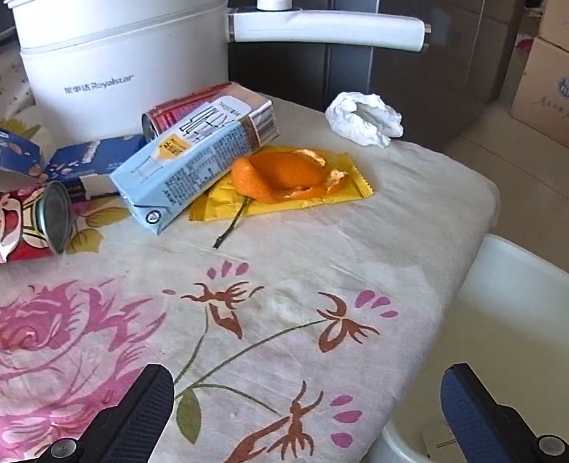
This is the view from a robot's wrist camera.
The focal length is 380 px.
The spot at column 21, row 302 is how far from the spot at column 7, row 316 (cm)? 1.5 cm.
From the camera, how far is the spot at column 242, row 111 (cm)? 26.2 cm.
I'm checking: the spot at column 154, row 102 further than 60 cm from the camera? No.
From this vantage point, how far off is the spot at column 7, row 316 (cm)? 20.2 cm.
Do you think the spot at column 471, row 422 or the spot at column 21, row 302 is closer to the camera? The spot at column 471, row 422.
